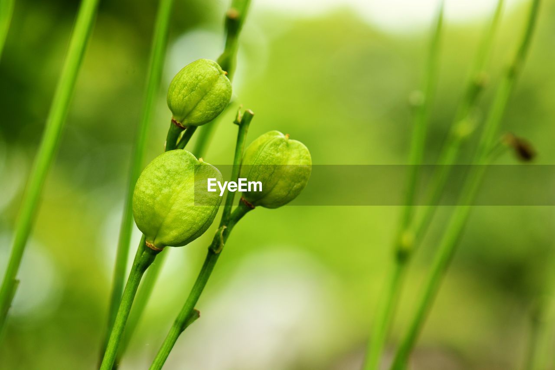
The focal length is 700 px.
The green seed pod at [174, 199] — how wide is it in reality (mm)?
16mm.
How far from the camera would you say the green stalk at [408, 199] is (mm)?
176mm.
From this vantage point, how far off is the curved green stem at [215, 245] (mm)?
111mm.
